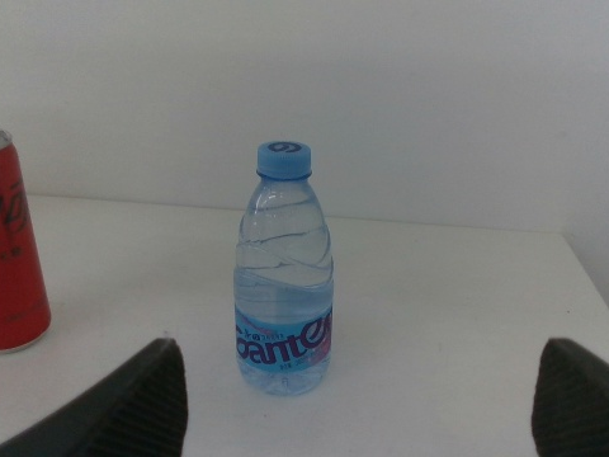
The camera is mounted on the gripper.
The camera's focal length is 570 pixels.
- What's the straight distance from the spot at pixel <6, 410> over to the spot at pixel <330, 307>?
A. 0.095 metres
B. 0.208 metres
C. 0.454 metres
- B
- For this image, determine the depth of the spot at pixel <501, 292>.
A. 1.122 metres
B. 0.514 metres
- B
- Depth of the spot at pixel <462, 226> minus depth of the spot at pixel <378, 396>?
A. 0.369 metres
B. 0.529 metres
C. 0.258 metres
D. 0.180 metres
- C
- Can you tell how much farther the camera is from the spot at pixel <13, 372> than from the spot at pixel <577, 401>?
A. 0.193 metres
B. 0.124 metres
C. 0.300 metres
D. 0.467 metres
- C
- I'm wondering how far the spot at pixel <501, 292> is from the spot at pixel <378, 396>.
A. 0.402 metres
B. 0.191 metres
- B
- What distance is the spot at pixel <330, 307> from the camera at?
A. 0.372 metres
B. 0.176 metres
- A
